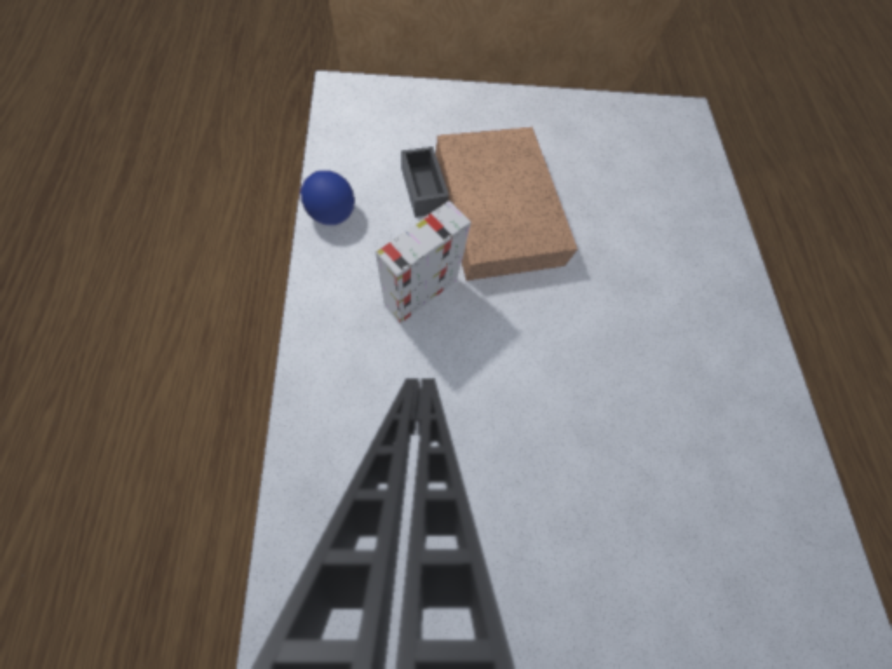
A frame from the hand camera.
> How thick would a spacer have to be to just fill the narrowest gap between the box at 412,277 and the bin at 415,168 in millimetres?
78
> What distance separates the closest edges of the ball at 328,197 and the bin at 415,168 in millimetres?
73
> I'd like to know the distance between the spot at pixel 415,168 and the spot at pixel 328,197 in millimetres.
155
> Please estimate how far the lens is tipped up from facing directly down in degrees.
20
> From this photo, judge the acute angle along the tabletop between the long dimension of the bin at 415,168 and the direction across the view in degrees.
75
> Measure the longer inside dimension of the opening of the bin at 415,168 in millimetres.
75
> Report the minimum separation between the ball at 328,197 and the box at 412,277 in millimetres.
115
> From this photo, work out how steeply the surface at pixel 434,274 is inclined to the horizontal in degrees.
90
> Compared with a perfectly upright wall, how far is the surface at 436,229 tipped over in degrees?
90
